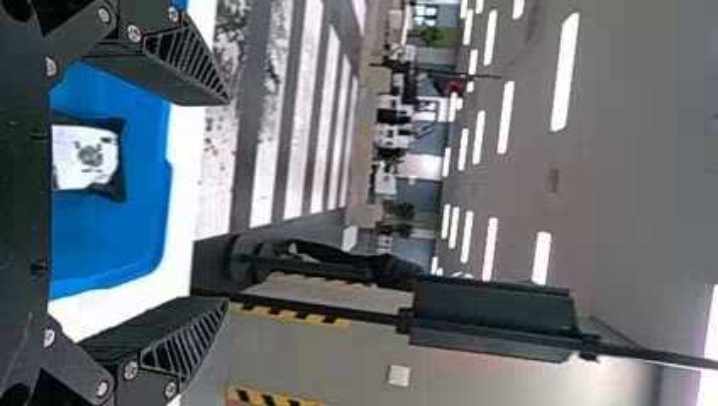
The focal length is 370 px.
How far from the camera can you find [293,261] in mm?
2404

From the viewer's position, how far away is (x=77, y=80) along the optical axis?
369 millimetres

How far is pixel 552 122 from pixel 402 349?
3.371 metres

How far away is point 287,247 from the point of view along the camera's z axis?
3.521 metres

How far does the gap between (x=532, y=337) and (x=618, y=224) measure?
5.892 feet

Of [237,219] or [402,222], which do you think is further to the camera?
[402,222]

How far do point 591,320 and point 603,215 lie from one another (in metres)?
0.852

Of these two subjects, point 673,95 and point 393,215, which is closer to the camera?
point 673,95

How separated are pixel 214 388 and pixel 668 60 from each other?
3688mm

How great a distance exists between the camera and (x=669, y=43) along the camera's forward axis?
244.7 cm

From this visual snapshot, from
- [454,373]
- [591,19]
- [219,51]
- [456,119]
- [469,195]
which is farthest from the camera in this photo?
[456,119]

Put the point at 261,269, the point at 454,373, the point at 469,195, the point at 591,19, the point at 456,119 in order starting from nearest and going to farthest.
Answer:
the point at 454,373, the point at 261,269, the point at 591,19, the point at 469,195, the point at 456,119

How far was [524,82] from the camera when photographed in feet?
18.630

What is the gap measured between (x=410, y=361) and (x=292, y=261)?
993 millimetres

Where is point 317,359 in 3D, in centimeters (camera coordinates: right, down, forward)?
(-27.5, 103.9, 239.8)

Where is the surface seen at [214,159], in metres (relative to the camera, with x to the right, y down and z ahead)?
(-0.811, -0.234, 2.042)

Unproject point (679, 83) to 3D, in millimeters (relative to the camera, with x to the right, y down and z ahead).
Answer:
(2027, -748, 2298)

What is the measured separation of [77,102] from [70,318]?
0.224 metres

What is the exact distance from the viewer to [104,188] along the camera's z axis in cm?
35.1

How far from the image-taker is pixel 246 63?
2.278 m

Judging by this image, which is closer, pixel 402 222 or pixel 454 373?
pixel 454 373

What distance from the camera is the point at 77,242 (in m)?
0.370

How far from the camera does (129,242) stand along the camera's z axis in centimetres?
38.2
